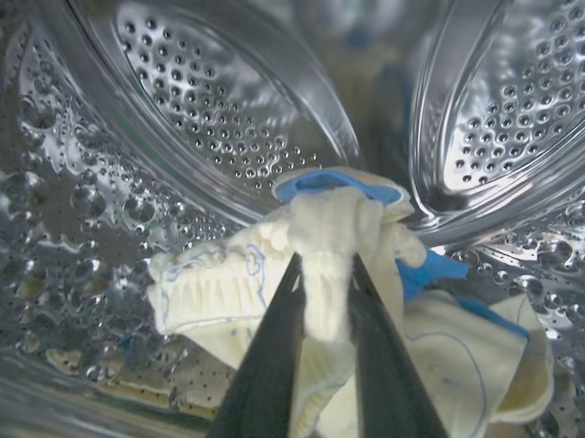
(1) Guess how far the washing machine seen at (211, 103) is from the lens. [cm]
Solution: 29.5 cm
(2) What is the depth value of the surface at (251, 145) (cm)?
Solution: 32.1 cm
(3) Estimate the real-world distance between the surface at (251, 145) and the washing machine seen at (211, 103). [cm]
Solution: 5.5 cm
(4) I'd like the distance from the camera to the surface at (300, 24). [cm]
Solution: 22.9 cm
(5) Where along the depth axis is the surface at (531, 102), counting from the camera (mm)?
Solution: 229 mm
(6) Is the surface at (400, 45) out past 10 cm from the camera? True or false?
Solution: true
